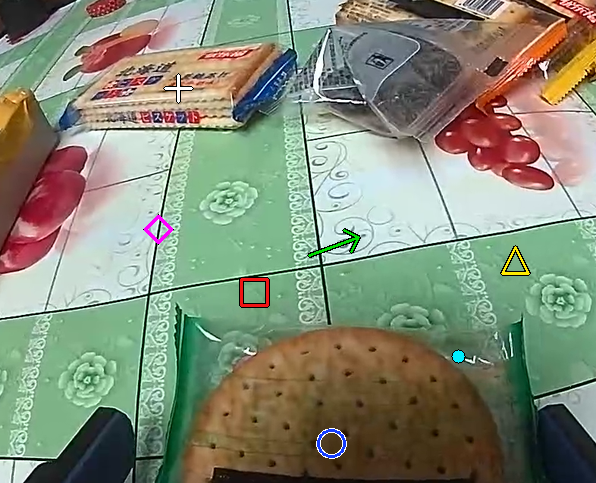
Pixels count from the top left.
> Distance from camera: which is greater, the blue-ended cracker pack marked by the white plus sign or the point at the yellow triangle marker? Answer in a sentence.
Of the blue-ended cracker pack marked by the white plus sign and the point at the yellow triangle marker, the more remote from the camera is the blue-ended cracker pack marked by the white plus sign.
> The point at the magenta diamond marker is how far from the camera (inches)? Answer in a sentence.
The depth of the point at the magenta diamond marker is 7.1 inches.
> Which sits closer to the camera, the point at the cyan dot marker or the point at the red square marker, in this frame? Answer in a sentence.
Looking at the point at the cyan dot marker and the point at the red square marker, the camera sits closer to the point at the cyan dot marker.
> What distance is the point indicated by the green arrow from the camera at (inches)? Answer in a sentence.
The distance from the camera to the point indicated by the green arrow is 6.2 inches.
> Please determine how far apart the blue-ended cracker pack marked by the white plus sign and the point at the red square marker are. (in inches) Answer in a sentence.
The direct distance between the blue-ended cracker pack marked by the white plus sign and the point at the red square marker works out to 4.5 inches.
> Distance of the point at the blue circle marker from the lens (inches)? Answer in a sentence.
The point at the blue circle marker is at a depth of 3.5 inches.
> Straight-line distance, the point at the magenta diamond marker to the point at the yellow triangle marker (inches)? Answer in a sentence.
The point at the magenta diamond marker and the point at the yellow triangle marker sit about 5.2 inches from each other.
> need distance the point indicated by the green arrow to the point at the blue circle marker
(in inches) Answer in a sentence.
Measured in 3D, the distance from the point indicated by the green arrow to the point at the blue circle marker is 3.3 inches.
